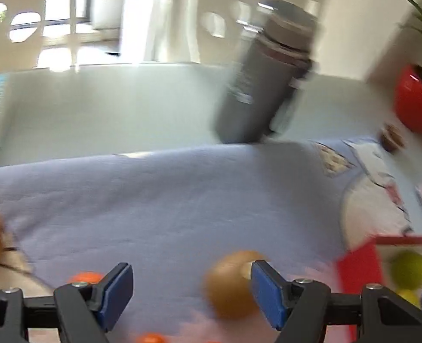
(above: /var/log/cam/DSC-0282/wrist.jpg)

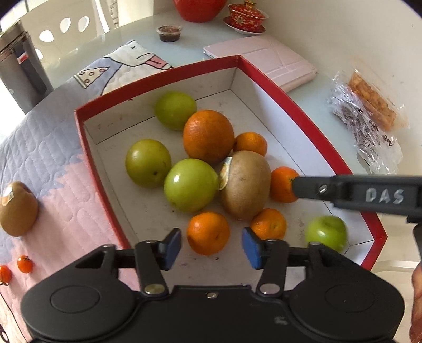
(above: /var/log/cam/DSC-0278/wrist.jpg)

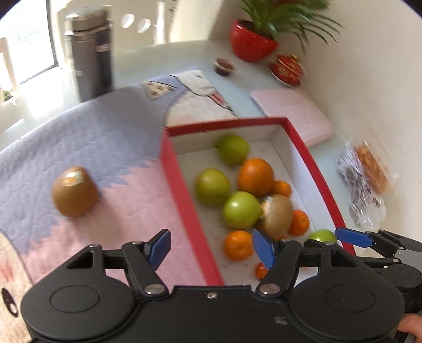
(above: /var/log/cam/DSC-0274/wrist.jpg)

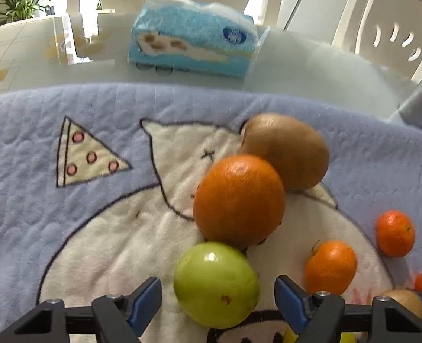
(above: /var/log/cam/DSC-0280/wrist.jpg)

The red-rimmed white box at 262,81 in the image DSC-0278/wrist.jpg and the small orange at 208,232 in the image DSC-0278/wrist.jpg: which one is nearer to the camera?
The small orange
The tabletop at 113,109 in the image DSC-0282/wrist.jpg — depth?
0.412 m
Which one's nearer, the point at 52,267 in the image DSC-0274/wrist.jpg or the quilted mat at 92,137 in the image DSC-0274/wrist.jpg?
The point at 52,267 in the image DSC-0274/wrist.jpg
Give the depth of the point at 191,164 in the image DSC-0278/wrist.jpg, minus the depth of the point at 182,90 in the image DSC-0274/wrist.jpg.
-0.163 m
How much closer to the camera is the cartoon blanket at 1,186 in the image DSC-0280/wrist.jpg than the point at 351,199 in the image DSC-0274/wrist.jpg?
0.241 m
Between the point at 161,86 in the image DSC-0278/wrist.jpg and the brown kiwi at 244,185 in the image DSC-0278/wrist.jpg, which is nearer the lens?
The brown kiwi at 244,185 in the image DSC-0278/wrist.jpg
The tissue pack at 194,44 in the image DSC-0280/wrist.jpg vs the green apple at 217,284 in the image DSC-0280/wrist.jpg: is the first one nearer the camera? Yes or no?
No
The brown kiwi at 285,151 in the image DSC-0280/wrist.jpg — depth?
0.180 m
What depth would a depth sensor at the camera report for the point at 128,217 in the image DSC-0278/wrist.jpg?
0.188 m
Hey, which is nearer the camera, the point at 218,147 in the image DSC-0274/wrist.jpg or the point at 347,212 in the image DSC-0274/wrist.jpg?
The point at 218,147 in the image DSC-0274/wrist.jpg
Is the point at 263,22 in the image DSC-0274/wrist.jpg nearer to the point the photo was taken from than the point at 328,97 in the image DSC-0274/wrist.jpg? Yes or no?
Yes
